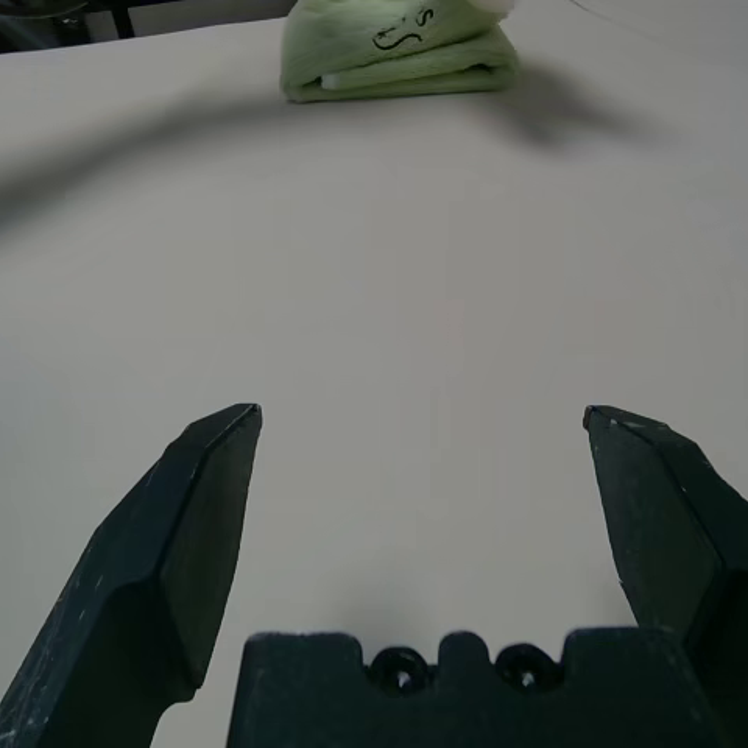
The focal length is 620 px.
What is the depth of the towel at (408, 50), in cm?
45.6
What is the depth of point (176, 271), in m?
0.296
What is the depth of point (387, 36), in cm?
43.0
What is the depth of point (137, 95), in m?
0.470
